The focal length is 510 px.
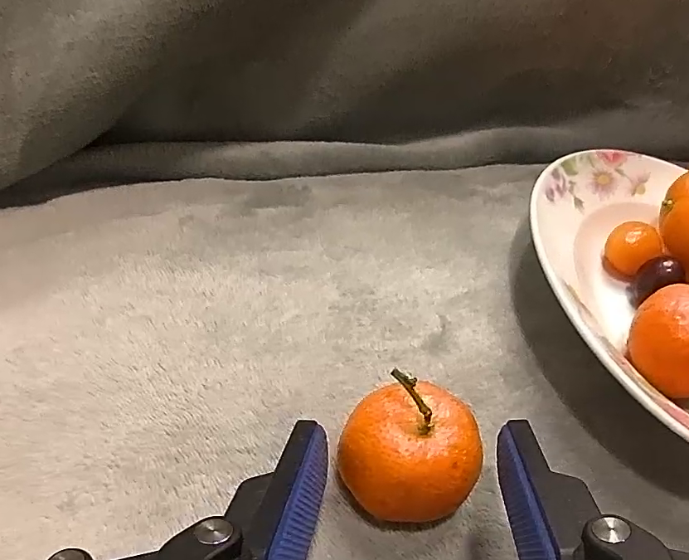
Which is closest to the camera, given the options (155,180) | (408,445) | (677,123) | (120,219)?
(408,445)

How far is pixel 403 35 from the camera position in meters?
0.203

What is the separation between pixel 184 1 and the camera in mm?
156

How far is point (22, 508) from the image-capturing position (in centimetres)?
11.0

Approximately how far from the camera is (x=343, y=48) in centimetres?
20.6

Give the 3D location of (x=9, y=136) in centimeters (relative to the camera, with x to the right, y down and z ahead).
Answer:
(-13.6, -5.8, 16.6)

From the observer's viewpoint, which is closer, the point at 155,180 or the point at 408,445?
the point at 408,445

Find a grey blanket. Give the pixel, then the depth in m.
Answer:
(90,332), 0.153 m

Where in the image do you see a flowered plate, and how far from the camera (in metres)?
(560,215), 0.187 metres

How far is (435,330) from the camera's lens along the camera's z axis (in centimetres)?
16.9

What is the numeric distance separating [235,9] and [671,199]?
194 millimetres

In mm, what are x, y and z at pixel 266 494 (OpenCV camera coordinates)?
(-16, 40, 90)

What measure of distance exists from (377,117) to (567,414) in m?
0.159

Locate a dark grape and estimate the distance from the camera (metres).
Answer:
(658, 273), 0.175 metres

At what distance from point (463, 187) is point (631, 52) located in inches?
5.22

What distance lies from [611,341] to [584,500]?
96mm

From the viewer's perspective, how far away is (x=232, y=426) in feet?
0.451

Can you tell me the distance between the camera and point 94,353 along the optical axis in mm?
148

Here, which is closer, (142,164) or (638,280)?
(638,280)

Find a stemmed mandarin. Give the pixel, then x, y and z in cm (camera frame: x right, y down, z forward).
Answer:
(409,462), at (1.4, 4.1, 10.9)

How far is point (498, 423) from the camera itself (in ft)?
0.480
